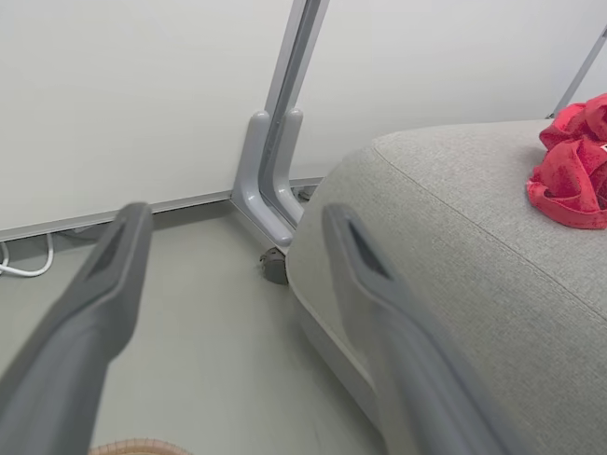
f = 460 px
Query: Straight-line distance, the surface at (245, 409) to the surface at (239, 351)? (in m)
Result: roughly 0.089 metres
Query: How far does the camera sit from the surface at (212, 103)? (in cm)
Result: roughly 68.1 centimetres
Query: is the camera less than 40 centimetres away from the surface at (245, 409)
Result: no
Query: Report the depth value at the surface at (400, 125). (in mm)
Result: roughly 1036 millimetres
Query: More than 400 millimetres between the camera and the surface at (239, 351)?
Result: yes
